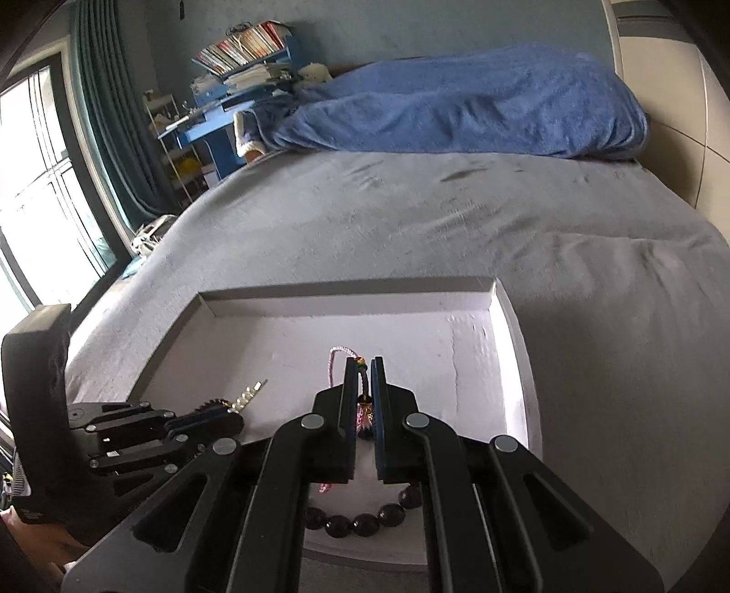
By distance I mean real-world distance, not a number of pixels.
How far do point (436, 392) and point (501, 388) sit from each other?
0.045m

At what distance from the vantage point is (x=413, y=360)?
0.199 m

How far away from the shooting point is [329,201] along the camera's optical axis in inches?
18.52

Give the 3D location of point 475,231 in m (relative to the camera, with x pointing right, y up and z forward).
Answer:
(0.142, 0.085, 0.322)

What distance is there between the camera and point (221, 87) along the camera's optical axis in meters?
1.179

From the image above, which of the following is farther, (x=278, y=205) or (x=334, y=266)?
(x=278, y=205)

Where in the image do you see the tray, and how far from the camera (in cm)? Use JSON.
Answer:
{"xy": [510, 319], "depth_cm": 17.0}

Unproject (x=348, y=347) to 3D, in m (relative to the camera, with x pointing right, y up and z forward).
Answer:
(-0.010, -0.038, 0.221)

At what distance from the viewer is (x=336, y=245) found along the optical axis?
1.164 feet

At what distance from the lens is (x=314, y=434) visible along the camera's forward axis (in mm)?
73

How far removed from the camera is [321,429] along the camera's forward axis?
2.96 inches

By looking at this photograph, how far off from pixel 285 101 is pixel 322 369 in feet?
3.683

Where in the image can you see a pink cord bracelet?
(340,353)

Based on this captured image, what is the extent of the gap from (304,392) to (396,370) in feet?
0.229

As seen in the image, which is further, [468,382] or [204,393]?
[204,393]

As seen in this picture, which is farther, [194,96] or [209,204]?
[194,96]

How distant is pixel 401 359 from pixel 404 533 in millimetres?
124

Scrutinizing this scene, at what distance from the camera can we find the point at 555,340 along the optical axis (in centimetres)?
18.3

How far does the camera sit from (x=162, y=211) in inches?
58.66
